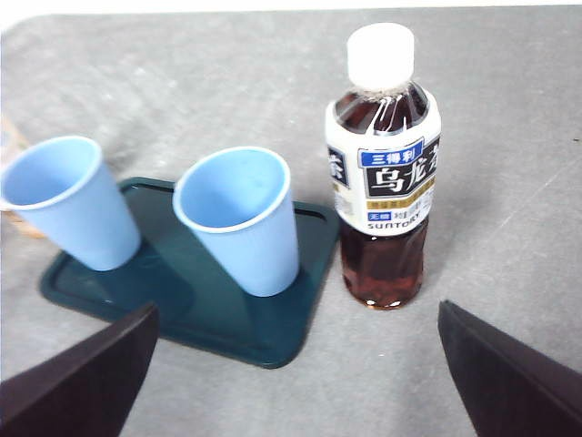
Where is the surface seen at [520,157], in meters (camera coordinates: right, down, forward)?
(0.215, -0.058, 0.399)

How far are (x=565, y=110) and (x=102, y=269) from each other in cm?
49.1

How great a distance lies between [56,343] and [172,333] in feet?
0.35

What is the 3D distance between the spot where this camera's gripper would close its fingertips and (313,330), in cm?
20.8

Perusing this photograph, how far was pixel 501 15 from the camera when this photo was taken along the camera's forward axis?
565 millimetres

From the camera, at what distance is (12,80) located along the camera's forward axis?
689 mm

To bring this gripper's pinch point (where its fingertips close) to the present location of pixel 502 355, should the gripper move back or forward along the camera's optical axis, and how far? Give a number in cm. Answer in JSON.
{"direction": "back", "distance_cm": 3.4}

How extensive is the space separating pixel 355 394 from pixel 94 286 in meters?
0.25

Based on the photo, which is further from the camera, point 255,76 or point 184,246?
point 255,76

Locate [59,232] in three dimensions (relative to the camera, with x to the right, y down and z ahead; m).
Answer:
(-0.193, 0.012, 0.334)

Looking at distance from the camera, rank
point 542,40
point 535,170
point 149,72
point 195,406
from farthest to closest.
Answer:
1. point 149,72
2. point 542,40
3. point 535,170
4. point 195,406

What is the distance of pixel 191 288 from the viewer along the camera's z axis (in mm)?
363

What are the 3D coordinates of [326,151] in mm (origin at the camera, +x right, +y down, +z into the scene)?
(31, -73, 453)

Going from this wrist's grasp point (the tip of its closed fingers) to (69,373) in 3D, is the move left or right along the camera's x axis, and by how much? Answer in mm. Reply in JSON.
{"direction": "left", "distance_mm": 47}

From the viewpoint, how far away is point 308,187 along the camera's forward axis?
1.386 feet

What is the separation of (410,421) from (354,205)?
0.498ft

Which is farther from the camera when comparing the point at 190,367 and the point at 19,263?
the point at 19,263

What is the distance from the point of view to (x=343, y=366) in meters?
0.30

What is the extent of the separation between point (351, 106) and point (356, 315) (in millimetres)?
180

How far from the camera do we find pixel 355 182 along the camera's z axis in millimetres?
222

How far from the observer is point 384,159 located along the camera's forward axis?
204mm

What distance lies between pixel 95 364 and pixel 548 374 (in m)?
0.09

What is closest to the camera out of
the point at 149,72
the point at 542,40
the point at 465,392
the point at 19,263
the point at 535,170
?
the point at 465,392

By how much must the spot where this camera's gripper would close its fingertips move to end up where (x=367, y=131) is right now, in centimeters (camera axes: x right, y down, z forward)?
(3.3, -7.2, 7.7)

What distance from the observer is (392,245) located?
258 mm

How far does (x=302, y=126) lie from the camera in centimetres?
48.8

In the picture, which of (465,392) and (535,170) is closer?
(465,392)
